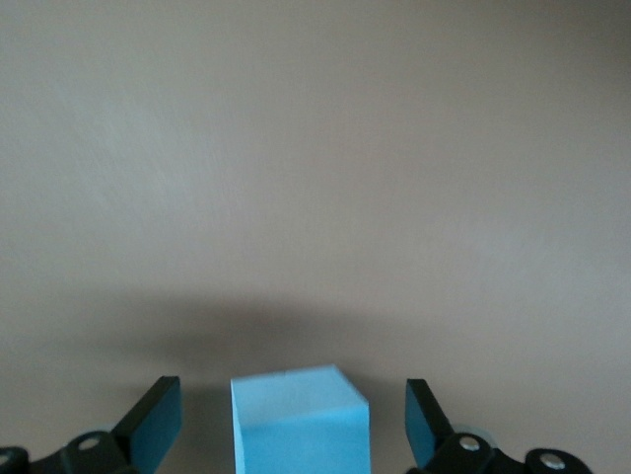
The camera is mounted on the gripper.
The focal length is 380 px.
1. Depth to the blue block at 298,420, please.
15.6 cm
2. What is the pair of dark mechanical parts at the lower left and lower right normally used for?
They are normally used for grasping and holding objects.
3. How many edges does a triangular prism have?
Nine edges
4. Measure how far the blue block at 298,420 and the surface at 47,422 are from each other.
13.7 cm
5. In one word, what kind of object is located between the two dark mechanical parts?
Block
6. Can you measure the surface at 25,141 to the surface at 377,244?
19.5 cm
7. Work out how far the surface at 377,244 is from the camera's viewpoint.
23.3 cm
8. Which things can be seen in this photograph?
A blue block and two black gripper fingers with blue pads are visible against a plain, pale surface.
